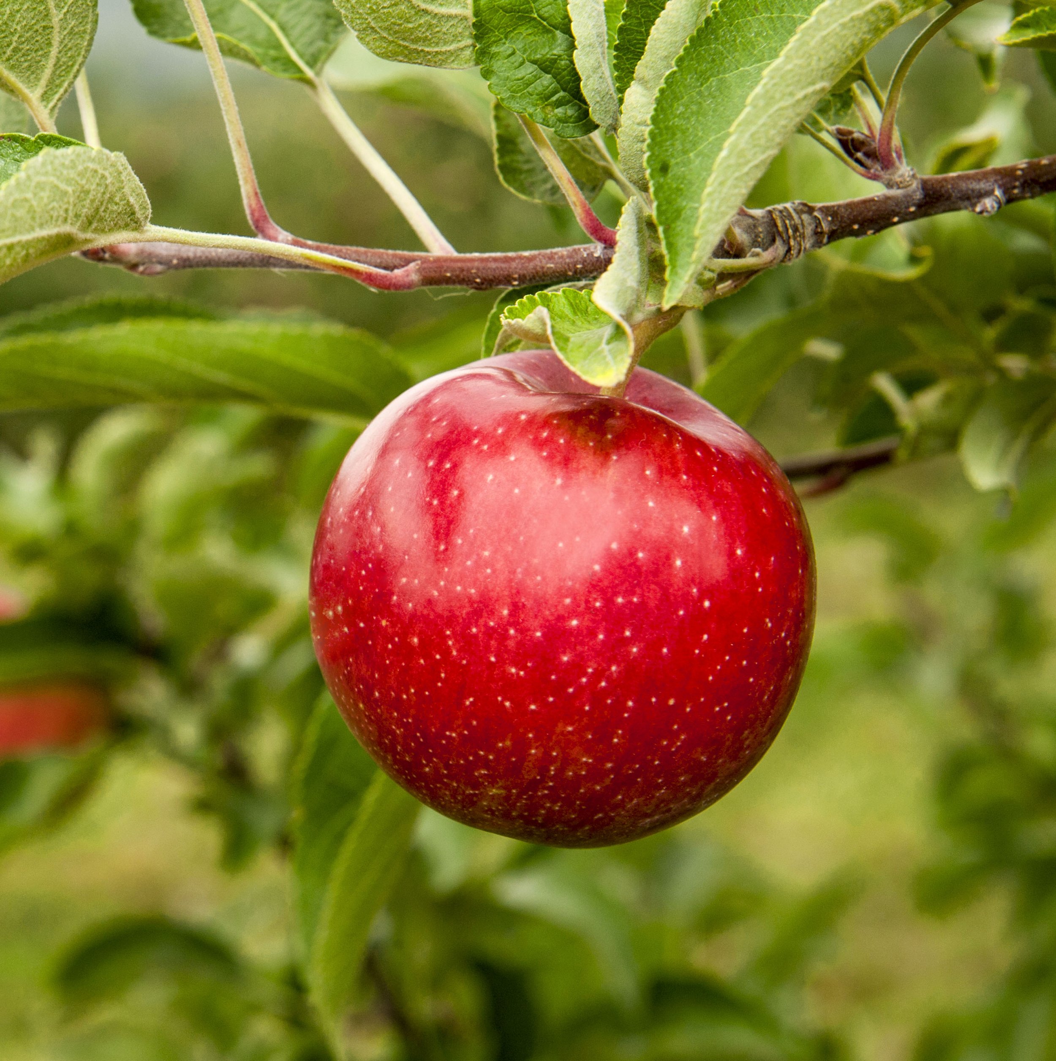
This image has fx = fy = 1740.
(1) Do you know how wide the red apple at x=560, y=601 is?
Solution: 7.8 cm
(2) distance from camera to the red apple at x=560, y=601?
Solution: 26.1 cm
